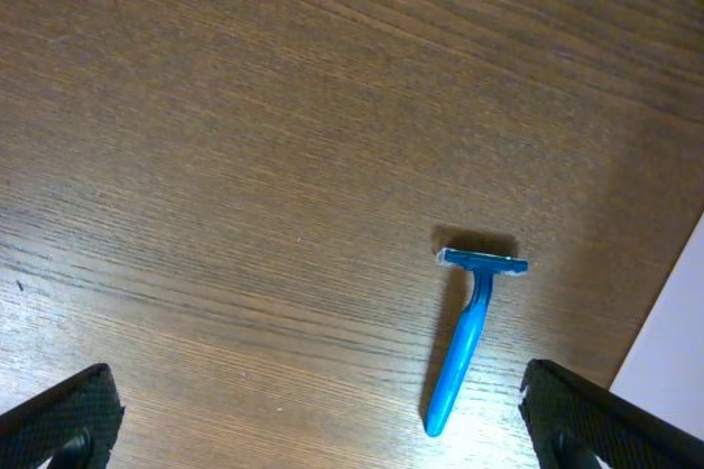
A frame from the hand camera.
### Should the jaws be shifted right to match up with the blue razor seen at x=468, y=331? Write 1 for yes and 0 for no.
1

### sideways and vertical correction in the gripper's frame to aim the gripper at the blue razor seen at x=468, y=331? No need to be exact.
Right 7cm, down 6cm

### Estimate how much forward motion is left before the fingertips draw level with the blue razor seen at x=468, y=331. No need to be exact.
About 10cm

